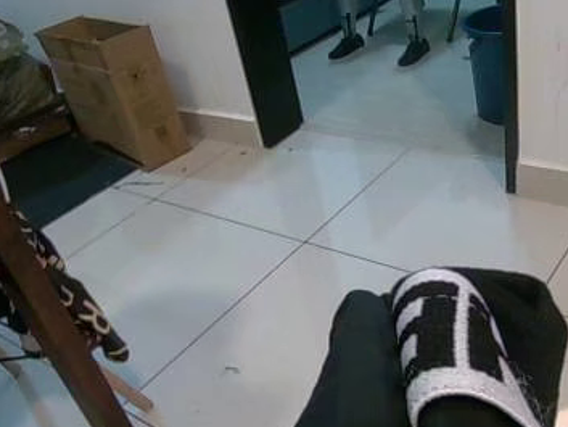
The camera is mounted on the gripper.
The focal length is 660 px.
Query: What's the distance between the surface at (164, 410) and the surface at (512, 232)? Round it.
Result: about 0.8 metres
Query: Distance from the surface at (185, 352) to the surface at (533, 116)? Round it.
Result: about 0.8 metres
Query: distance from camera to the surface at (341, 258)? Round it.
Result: about 1.4 metres
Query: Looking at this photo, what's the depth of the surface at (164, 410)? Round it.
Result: about 1.2 metres
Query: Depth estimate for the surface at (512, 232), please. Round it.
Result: about 1.3 metres
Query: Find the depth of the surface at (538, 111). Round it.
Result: about 1.3 metres
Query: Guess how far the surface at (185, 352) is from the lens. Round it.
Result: about 1.3 metres
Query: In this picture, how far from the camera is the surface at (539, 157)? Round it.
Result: about 1.4 metres
